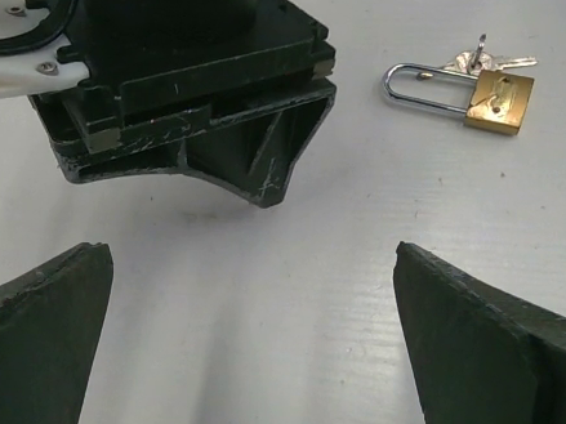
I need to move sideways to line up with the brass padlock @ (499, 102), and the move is 12.4 centimetres right.
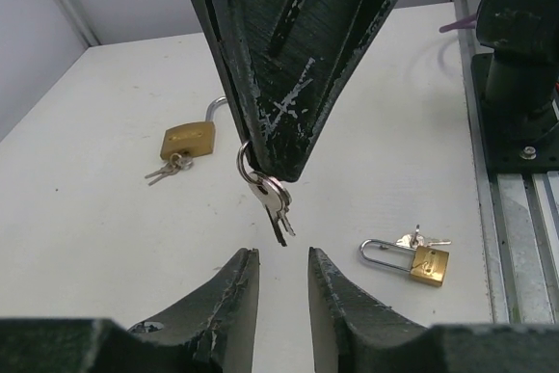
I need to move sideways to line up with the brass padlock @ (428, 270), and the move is 11.8 centimetres right.
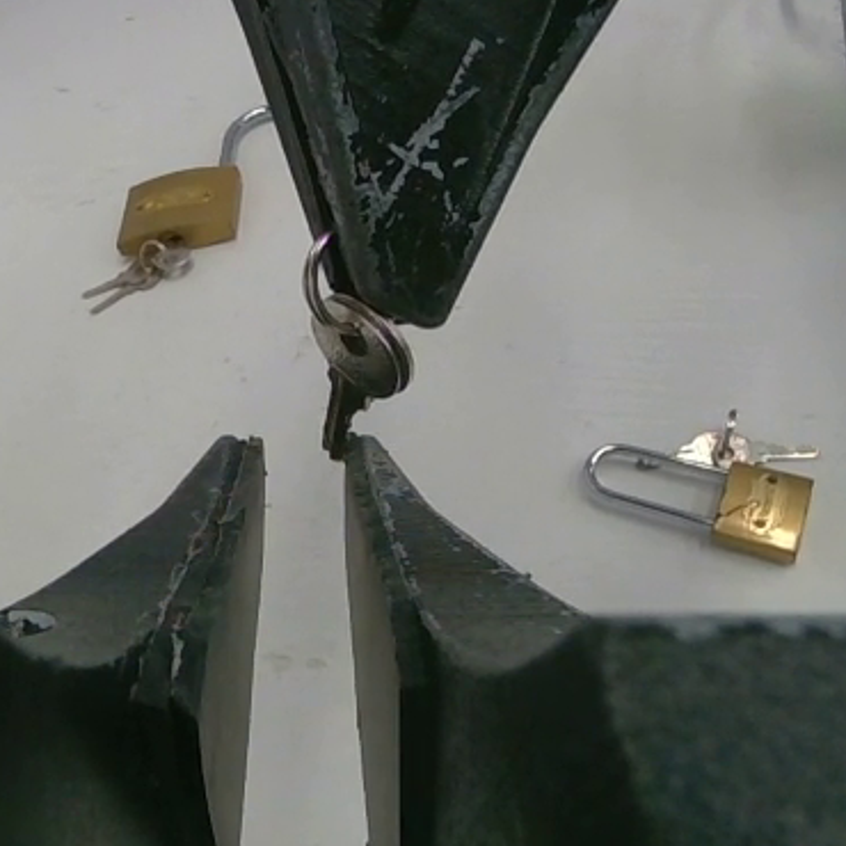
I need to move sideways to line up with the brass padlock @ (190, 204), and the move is 6.4 centimetres left.
